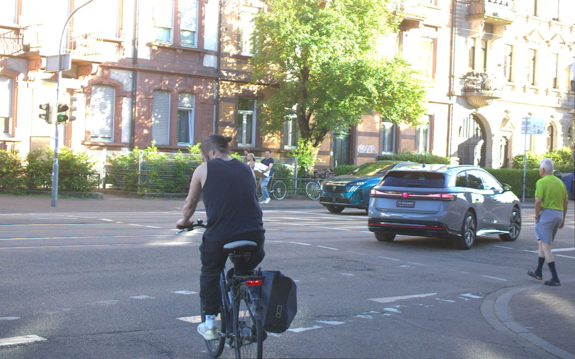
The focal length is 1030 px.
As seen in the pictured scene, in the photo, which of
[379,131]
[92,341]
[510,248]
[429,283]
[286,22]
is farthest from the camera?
[379,131]

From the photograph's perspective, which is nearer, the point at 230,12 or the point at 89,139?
the point at 89,139

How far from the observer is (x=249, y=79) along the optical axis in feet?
134

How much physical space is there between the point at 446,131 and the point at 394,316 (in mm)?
39490

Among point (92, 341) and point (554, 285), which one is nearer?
point (92, 341)

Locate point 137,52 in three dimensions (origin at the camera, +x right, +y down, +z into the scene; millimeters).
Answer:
(-5399, -4482, 37399)

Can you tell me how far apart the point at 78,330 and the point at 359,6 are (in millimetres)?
30790

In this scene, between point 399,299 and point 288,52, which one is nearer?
point 399,299

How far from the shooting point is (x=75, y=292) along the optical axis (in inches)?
436

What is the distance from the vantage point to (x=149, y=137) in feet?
124

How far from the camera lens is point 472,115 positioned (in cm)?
5098

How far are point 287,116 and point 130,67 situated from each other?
20.2 ft

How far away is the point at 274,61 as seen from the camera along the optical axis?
39.2m

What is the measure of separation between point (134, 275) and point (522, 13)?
44.5 metres

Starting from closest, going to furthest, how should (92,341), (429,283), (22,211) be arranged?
(92,341), (429,283), (22,211)

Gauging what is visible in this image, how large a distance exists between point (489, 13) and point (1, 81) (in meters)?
25.8

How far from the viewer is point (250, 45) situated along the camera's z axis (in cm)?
4110

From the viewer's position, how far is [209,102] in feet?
130

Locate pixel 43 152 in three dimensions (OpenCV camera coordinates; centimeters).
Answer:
(-751, -72, 3181)

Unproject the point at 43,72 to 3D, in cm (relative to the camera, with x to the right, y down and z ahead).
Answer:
(-819, -347, 3470)

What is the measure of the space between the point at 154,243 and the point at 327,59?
66.9ft

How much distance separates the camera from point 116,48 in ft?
121

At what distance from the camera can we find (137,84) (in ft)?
123
